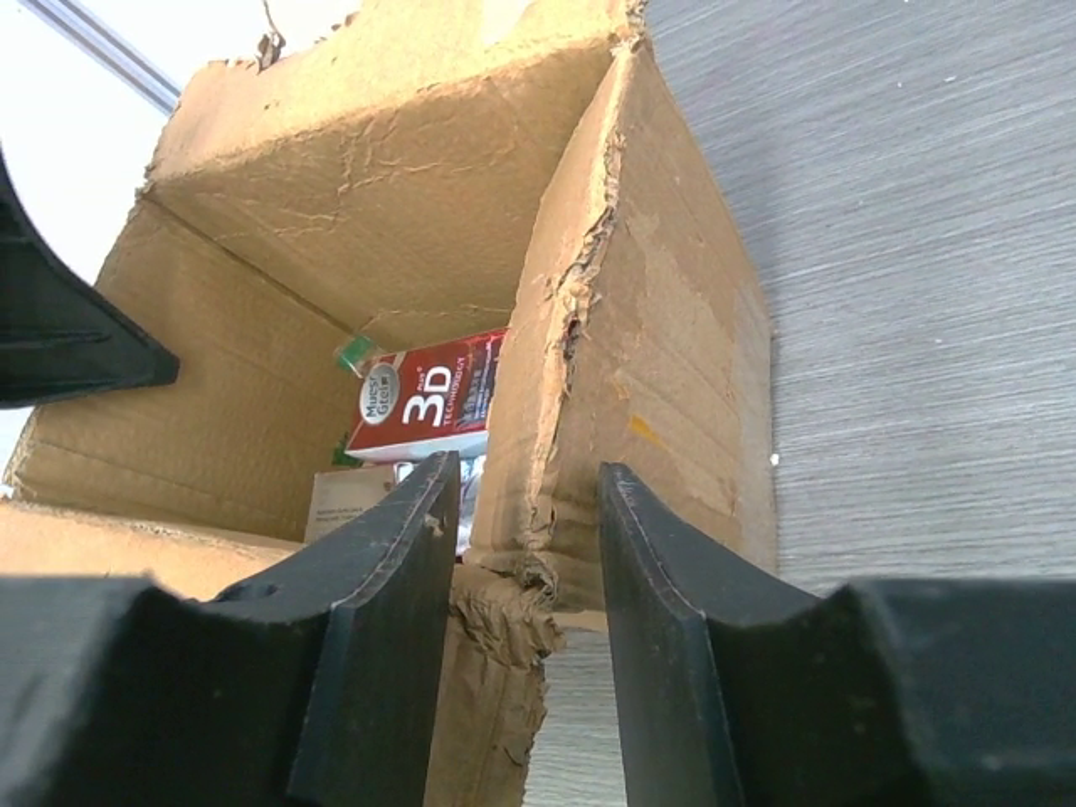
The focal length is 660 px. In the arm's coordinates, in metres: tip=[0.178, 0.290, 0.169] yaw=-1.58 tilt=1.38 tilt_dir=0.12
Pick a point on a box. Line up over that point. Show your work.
Box: at (345, 495)
Spot straight below the gripper: (528, 482)
Error right in the image ≈ -0.176 m
Error up in the image ≈ 0.056 m
Image right, in the arm's axes = (cos(yaw), sin(yaw)) = (cos(-1.58), sin(-1.58)) = (-0.009, -1.000)
Image up, in the arm's axes = (-sin(yaw), cos(yaw)) = (1.000, -0.009)
Move = error right * image right + error up * image up = -0.176 * (-0.009, -1.000) + 0.056 * (1.000, -0.009) = (0.058, 0.175) m
Goal = tip + move = (0.178, 0.290) + (0.058, 0.175) = (0.236, 0.465) m
Distance to move = sqrt(0.058^2 + 0.175^2) = 0.184 m
Lined up to begin with (within 0.02 m)? 0.184 >= 0.02, so no
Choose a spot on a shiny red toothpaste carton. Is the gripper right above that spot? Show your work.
Shiny red toothpaste carton: at (424, 399)
Spot straight below the gripper: (528, 482)
Error right in the image ≈ -0.130 m
Error up in the image ≈ 0.100 m
Image right, in the arm's axes = (cos(yaw), sin(yaw)) = (cos(-1.58), sin(-1.58)) = (-0.009, -1.000)
Image up, in the arm's axes = (-sin(yaw), cos(yaw)) = (1.000, -0.009)
Move = error right * image right + error up * image up = -0.130 * (-0.009, -1.000) + 0.100 * (1.000, -0.009) = (0.101, 0.129) m
Goal = tip + move = (0.178, 0.290) + (0.101, 0.129) = (0.279, 0.419) m
Distance to move = sqrt(0.101^2 + 0.129^2) = 0.164 m
Lined up (within 0.02 m)? 0.164 >= 0.02, so no
